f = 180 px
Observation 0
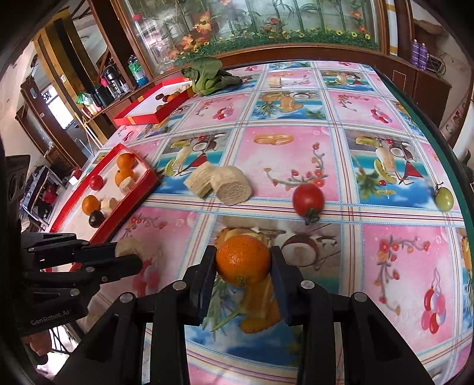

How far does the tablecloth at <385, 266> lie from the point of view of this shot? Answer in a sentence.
The tablecloth at <385, 266> sits 0.114 m from the camera.
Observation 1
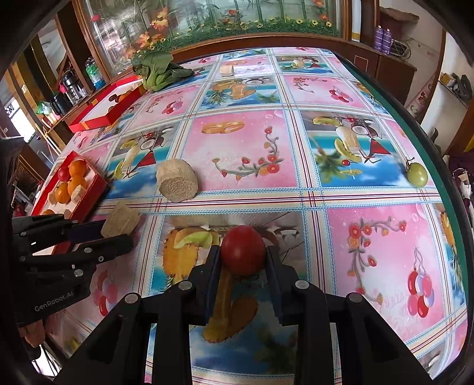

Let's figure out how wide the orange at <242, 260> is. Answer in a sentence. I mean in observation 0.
Width-wise, the orange at <242, 260> comes in at 0.032 m.
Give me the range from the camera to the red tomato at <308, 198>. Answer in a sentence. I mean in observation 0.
The red tomato at <308, 198> lies at roughly 0.143 m from the camera.
